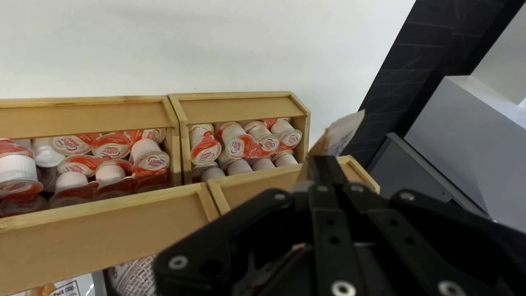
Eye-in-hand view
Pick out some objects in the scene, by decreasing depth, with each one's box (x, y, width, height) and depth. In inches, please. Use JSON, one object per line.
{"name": "white creamer cup", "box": [275, 154, 23, 13], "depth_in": 15.0}
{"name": "white creamer cup", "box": [271, 120, 31, 31], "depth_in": 14.6}
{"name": "white creamer cup", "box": [252, 158, 24, 13], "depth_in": 14.4}
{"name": "white creamer cup", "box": [227, 160, 26, 16], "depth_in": 13.6}
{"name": "white creamer cup", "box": [201, 167, 25, 15], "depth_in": 13.2}
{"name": "white creamer cup", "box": [216, 122, 38, 37], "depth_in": 13.2}
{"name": "wooden storage box", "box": [168, 92, 142, 92], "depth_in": 12.7}
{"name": "white creamer cup", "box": [189, 124, 33, 41], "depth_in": 12.4}
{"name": "white creamer cup", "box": [95, 165, 31, 22], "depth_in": 11.7}
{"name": "white creamer cup", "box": [131, 139, 39, 32], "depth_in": 11.3}
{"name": "white creamer cup", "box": [55, 171, 33, 23], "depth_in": 11.3}
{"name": "white creamer cup", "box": [31, 138, 34, 30], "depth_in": 10.7}
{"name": "white creamer cup", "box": [0, 195, 48, 22], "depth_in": 10.6}
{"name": "wooden storage box", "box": [0, 96, 182, 90], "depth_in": 10.1}
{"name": "wooden storage box", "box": [208, 156, 172, 59], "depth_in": 9.7}
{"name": "white creamer cup", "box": [0, 155, 38, 28], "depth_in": 9.7}
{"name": "wooden storage box", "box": [0, 183, 219, 112], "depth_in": 7.1}

